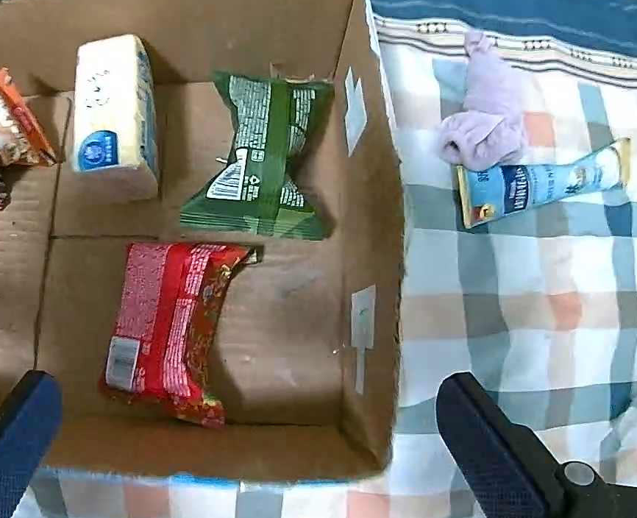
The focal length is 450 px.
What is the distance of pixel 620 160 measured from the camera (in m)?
0.30

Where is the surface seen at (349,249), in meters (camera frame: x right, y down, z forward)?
(0.018, -0.006, 0.263)

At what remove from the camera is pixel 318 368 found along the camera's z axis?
0.27 meters

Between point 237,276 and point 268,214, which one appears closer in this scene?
point 268,214

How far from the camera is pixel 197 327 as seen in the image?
238 millimetres

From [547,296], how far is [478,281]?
0.06 meters

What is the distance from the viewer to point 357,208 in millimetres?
250

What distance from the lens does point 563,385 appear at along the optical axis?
28.3 cm

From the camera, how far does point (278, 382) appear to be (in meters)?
0.26

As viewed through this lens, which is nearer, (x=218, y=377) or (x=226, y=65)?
(x=218, y=377)

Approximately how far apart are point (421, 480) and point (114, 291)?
0.763ft

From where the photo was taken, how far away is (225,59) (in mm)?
278

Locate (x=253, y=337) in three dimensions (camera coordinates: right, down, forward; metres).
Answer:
(-0.038, 0.047, 0.267)

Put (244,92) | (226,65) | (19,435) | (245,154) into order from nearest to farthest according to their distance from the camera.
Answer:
(19,435), (245,154), (244,92), (226,65)

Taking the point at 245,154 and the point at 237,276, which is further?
the point at 237,276

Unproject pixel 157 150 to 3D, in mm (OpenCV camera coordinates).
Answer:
(-100, -69, 267)

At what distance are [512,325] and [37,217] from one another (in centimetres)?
33.3

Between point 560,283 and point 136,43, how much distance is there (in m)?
0.33

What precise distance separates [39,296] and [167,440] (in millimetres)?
140

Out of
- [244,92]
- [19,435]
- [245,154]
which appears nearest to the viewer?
[19,435]

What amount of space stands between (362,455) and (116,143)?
0.20 meters

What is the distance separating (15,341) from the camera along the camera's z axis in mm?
249

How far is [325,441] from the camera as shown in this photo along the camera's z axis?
21.6 cm
